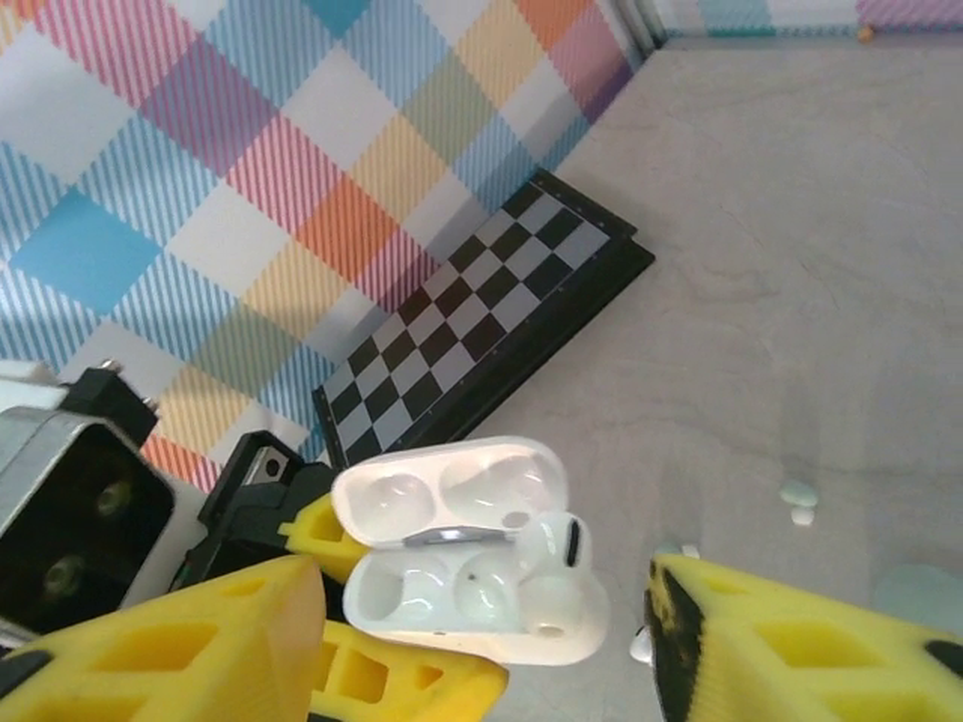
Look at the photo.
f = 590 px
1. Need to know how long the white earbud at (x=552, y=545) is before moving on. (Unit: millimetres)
24 mm
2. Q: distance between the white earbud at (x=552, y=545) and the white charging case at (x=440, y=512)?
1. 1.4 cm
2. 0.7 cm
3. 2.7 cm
3
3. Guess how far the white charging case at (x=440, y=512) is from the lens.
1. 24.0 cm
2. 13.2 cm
2
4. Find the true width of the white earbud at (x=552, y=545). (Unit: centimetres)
1.4 cm
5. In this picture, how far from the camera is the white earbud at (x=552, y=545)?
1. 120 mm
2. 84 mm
1
